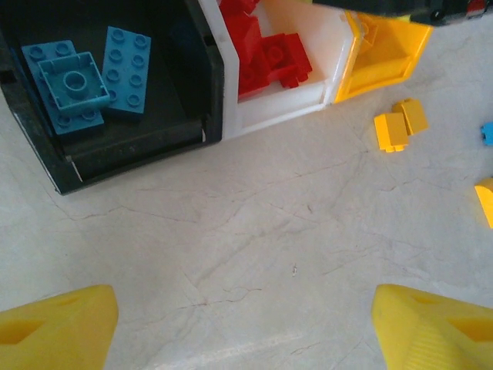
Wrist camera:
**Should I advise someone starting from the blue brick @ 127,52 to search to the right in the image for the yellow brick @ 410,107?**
yes

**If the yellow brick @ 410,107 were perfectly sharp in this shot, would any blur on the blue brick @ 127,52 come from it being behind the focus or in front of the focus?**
in front of the focus

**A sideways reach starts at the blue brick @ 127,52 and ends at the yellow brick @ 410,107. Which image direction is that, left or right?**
right

